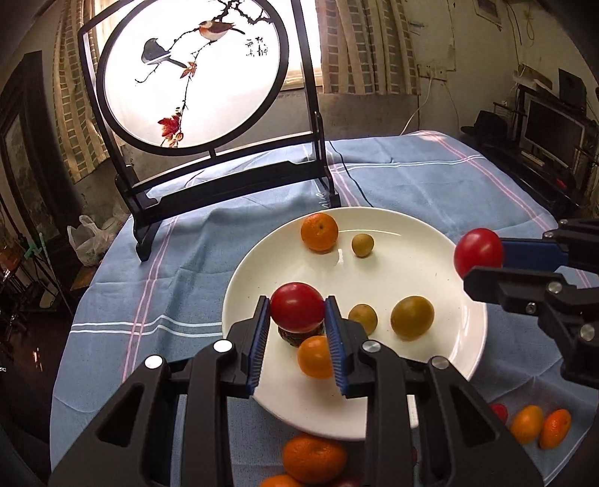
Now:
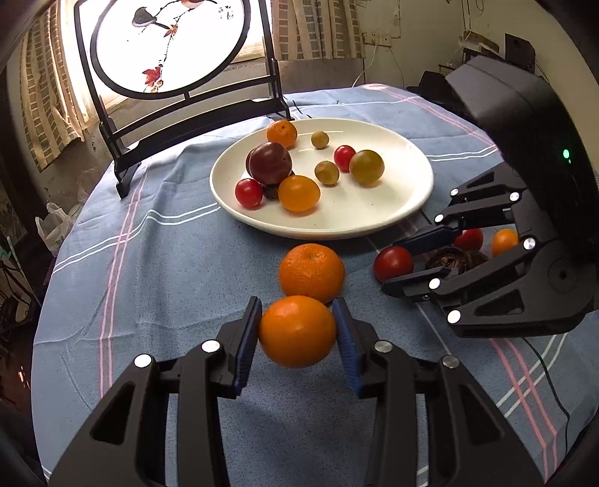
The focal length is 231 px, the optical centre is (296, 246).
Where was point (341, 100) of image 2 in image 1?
[395, 157]
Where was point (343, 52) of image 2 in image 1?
[397, 87]
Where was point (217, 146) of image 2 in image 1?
[248, 216]
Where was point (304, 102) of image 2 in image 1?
[353, 158]
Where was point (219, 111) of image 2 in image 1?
[252, 172]
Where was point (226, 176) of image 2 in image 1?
[245, 295]
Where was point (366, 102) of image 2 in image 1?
[422, 162]
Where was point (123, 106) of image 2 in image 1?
hidden
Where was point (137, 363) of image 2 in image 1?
on the gripper
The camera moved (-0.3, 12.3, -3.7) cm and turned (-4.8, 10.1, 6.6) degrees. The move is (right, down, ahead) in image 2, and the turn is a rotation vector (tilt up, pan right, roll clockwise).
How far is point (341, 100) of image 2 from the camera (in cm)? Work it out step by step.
Match in image 1: (395, 157)
Lens distortion: too large to triangulate
Depth ≈ 51.2 cm
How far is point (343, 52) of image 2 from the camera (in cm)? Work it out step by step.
Match in image 1: (397, 87)
Lens distortion: too large to triangulate
Depth ≈ 73.7 cm
